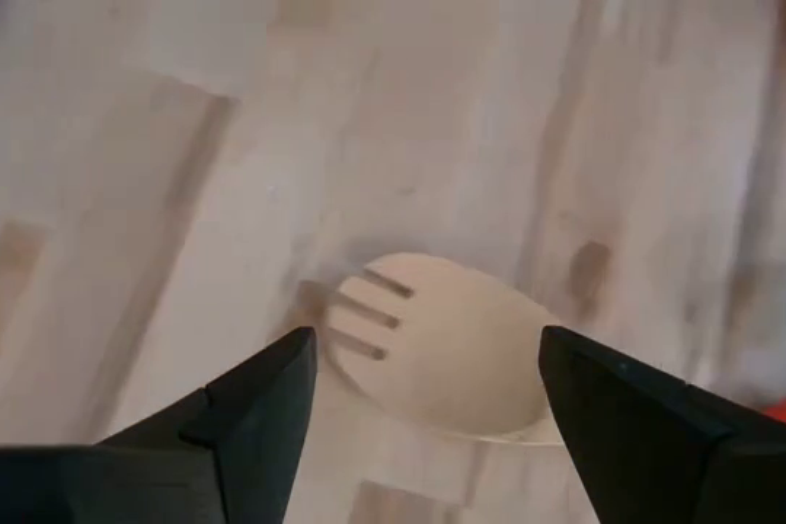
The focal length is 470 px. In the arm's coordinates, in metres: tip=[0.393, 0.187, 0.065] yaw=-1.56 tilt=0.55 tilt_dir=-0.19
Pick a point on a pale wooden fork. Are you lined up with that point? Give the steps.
Pale wooden fork: pixel (449, 342)
Going straight down, the gripper lands at: (398, 344)
Error right in the image ~ 0.019 m
Error up in the image ~ 0.001 m
Image right, in the arm's axes = (cos(yaw), sin(yaw)) = (cos(-1.56), sin(-1.56)) = (0.011, -1.000)
Image up, in the arm's axes = (-sin(yaw), cos(yaw)) = (1.000, 0.011)
Move = error right * image right + error up * image up = 0.019 * (0.011, -1.000) + 0.001 * (1.000, 0.011) = (0.001, -0.019) m
Target = tip + move = (0.393, 0.187) + (0.001, -0.019) = (0.394, 0.168) m
Length of the move = sqrt(0.001**2 + (-0.019)**2) = 0.019 m
Lined up (within 0.02 m)? 0.019 < 0.02, so yes
